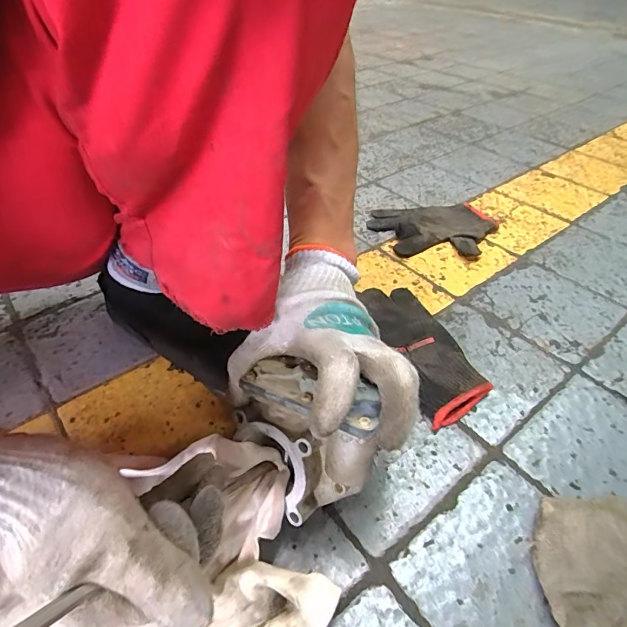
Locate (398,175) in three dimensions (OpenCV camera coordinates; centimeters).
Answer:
(16.2, -26.4, 82.3)

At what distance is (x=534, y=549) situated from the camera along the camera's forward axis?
328 mm

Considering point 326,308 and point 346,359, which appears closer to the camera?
point 346,359

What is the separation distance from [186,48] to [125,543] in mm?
228

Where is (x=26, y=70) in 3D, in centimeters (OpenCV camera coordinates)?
(-14.1, -11.9, 20.5)

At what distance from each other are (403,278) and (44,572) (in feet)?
1.634

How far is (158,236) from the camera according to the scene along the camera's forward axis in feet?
1.074

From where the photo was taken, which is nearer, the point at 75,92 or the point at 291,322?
the point at 75,92

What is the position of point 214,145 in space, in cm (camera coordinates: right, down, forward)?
(-5.6, -9.5, 23.9)

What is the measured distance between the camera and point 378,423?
28.1cm

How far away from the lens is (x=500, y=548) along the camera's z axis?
0.339 metres

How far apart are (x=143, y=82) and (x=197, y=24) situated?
39 millimetres

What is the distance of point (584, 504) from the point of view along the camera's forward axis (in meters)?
0.342

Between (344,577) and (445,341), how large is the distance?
275 millimetres

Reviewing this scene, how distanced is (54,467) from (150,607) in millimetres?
84

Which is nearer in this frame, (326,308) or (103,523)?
(103,523)

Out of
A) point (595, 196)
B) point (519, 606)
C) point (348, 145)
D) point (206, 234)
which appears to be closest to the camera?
point (206, 234)

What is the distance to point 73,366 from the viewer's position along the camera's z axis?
1.511ft

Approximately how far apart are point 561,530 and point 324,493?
0.596 feet

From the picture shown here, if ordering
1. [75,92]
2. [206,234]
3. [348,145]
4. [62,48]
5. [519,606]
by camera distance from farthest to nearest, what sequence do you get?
[348,145], [519,606], [206,234], [75,92], [62,48]

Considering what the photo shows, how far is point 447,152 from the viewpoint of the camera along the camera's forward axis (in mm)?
917

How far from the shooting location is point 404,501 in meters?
0.364

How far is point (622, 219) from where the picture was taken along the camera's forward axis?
2.449ft
